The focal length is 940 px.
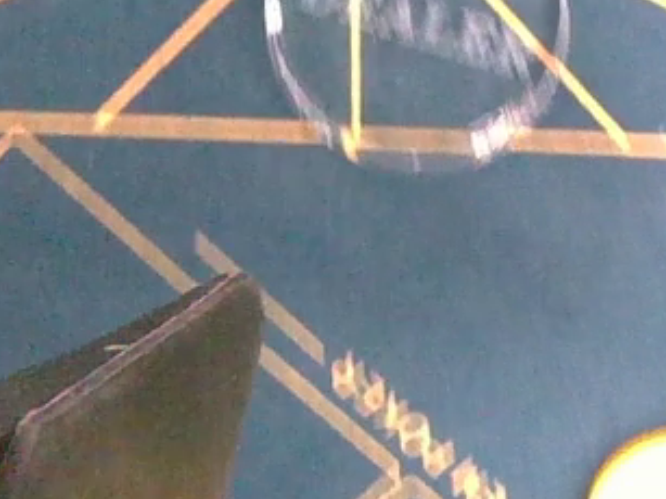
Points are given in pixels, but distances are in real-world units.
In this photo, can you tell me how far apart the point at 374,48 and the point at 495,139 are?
0.034m

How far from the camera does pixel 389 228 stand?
8.73 inches

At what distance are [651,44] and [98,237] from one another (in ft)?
0.443

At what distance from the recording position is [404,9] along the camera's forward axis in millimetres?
200

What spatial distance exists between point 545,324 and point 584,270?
0.055 ft

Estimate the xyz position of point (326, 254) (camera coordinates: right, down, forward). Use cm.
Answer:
(-0.1, 0.1, 22.7)

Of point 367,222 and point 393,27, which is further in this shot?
point 367,222

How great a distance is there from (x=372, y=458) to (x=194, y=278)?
0.064 meters

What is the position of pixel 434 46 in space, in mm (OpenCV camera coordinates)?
(22, -44, 202)

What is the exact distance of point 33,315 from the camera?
244 millimetres

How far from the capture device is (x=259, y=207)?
0.225 meters

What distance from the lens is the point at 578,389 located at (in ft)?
0.754

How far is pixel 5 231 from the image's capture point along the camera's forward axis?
23.7cm

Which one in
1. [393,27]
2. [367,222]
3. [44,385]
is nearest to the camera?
[44,385]

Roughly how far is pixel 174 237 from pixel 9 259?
0.127 ft

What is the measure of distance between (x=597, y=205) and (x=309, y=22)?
77 millimetres

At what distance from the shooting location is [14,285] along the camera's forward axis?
0.794ft

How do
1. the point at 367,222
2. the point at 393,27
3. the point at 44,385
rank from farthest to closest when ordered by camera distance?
the point at 367,222
the point at 393,27
the point at 44,385

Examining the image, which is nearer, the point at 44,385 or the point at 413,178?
the point at 44,385

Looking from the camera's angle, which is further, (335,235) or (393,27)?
(335,235)

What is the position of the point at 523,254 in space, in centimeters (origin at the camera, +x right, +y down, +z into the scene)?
(4.5, 0.2, 21.9)

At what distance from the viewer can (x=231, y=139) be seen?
8.67 inches

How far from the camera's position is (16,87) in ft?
0.734
